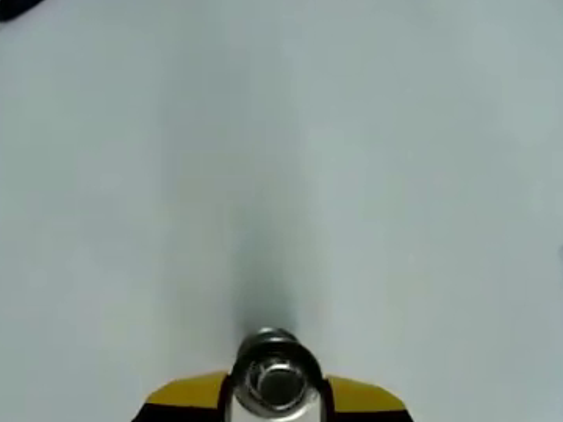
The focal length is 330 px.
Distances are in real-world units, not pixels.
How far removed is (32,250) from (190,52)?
17.9 cm

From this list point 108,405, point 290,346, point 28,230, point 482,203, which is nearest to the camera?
point 290,346

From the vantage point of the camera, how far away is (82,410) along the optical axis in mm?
149

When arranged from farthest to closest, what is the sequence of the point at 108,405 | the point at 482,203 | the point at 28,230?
the point at 482,203, the point at 28,230, the point at 108,405

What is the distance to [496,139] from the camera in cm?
22.4

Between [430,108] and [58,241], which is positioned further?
[430,108]

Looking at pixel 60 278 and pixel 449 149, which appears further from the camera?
pixel 449 149

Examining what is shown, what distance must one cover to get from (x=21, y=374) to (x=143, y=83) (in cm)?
22.0

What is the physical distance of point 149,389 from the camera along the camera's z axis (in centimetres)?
15.8

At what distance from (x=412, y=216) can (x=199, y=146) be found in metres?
0.139

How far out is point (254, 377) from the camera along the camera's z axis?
110 millimetres

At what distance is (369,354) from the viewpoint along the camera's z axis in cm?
17.3

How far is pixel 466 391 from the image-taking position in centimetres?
17.0

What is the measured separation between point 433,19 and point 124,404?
0.395 metres

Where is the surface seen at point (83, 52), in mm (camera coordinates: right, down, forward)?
(-160, -136, 217)

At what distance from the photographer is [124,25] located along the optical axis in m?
0.227

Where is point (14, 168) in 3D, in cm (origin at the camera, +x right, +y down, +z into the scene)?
(-19.6, -3.6, 18.7)

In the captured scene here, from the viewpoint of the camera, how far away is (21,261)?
0.556ft

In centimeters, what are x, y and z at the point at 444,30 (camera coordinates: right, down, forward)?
(15.6, -17.3, 25.4)

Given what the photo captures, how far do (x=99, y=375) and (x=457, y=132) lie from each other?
0.293 m

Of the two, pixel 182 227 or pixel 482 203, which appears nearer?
pixel 182 227

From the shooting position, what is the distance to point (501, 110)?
0.767 ft

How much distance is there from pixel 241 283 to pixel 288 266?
28 millimetres
